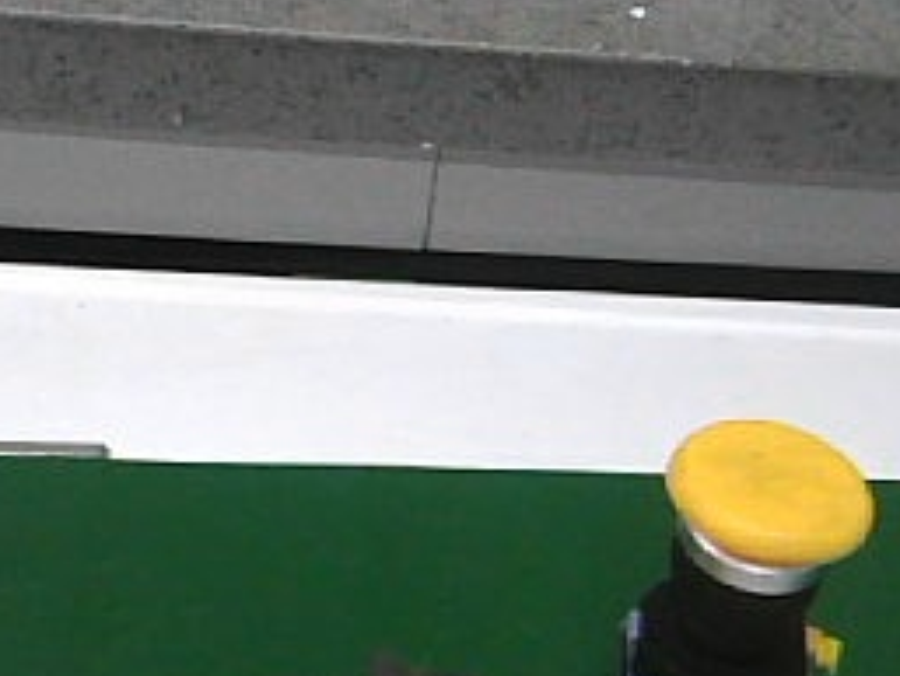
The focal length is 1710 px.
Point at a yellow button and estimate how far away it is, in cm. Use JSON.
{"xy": [754, 485], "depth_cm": 31.5}
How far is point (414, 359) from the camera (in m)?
0.57
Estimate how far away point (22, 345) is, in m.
0.56
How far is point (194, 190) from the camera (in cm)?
58.8
